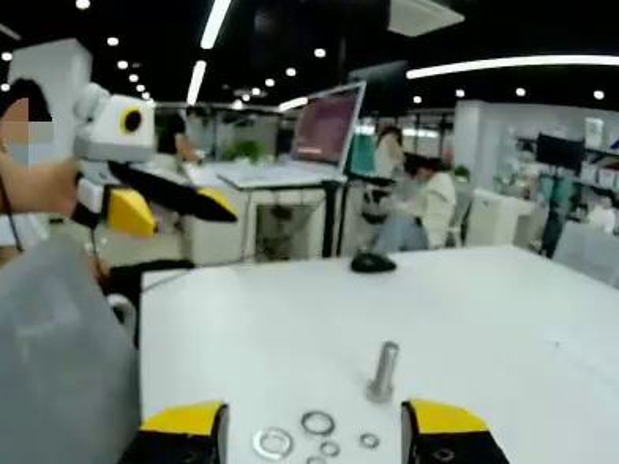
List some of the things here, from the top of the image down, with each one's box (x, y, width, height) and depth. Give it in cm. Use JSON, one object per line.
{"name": "computer monitor", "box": [291, 82, 74, 90], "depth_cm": 89.1}
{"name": "black computer mouse", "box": [351, 253, 45, 22], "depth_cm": 68.6}
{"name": "metal washer", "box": [300, 410, 36, 27], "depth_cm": 29.2}
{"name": "metal washer", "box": [253, 428, 41, 33], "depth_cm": 26.5}

